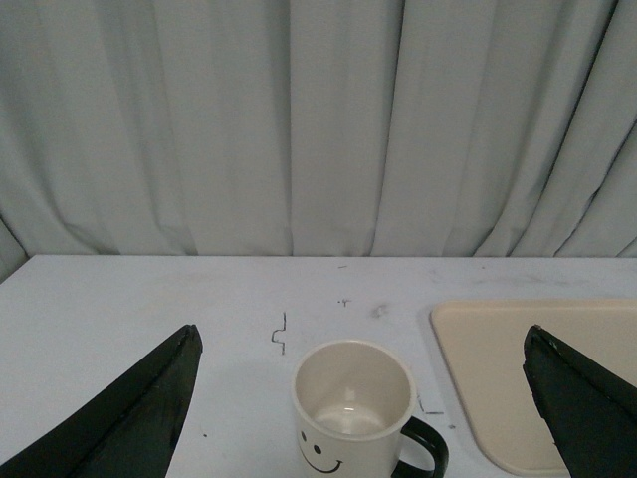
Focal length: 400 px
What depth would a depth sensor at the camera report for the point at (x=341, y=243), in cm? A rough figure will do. 60 cm
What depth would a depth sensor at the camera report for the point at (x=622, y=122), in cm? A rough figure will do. 49 cm
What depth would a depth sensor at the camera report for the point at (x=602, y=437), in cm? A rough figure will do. 8 cm
